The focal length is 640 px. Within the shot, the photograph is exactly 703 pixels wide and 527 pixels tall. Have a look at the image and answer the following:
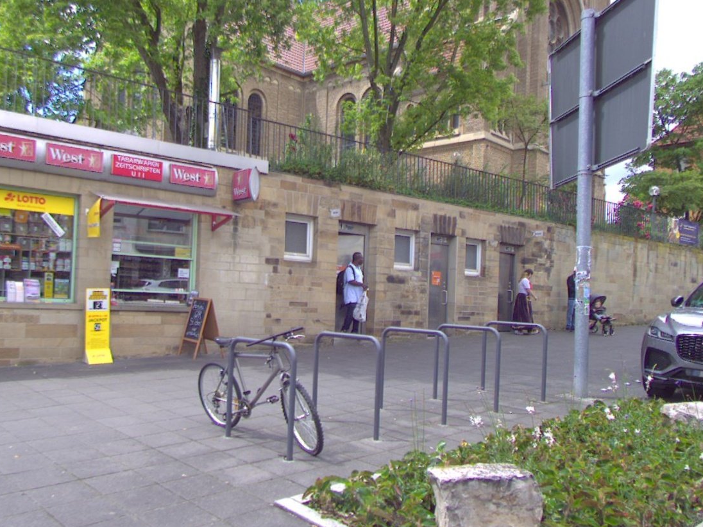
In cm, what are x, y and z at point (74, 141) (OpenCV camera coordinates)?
(-422, -180, 940)

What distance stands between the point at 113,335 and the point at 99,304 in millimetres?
643

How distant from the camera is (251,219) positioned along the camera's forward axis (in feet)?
38.1

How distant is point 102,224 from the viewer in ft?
31.9

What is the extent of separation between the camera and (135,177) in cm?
1002

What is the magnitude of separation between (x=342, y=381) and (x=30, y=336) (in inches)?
183

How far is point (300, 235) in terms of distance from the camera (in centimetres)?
1264

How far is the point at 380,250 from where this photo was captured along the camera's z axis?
13751 mm

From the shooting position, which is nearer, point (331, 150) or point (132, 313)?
point (132, 313)

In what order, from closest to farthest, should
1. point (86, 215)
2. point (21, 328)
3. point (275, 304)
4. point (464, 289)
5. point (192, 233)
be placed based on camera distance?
1. point (21, 328)
2. point (86, 215)
3. point (192, 233)
4. point (275, 304)
5. point (464, 289)

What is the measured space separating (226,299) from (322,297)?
221cm

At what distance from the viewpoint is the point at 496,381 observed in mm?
9089

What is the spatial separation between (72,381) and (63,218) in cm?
307

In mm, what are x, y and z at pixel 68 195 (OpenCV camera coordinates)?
(-4405, -1019, 9570)

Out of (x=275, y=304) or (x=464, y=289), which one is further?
(x=464, y=289)

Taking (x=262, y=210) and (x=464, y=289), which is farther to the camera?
(x=464, y=289)

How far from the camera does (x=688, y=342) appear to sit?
318 inches

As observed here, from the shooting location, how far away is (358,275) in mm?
13145

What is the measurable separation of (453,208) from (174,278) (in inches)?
267

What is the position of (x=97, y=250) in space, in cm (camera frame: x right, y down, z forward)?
(-398, -19, 966)

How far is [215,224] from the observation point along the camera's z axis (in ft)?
36.2

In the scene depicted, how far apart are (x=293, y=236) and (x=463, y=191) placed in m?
5.85

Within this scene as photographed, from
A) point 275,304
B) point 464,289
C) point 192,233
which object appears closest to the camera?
point 192,233
